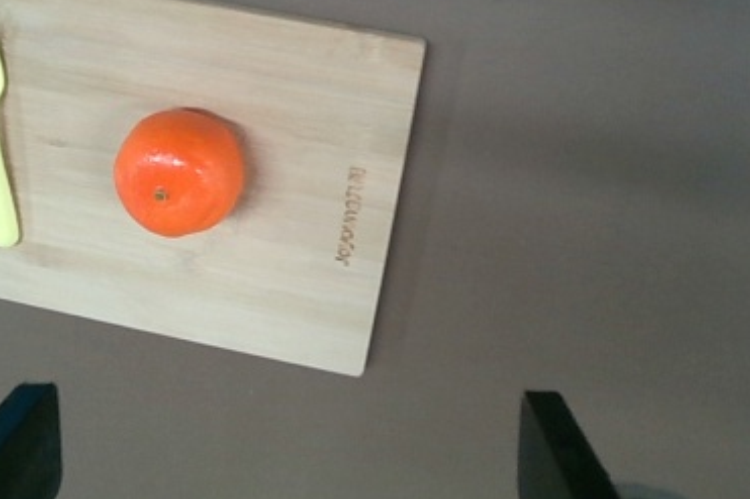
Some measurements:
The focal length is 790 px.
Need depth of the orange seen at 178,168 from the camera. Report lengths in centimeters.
Approx. 44.1 cm.
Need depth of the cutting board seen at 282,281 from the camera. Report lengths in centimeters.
Approx. 52.3 cm.
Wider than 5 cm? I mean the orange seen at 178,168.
Yep.
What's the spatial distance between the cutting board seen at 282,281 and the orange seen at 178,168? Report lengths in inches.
Approx. 4.9 in.
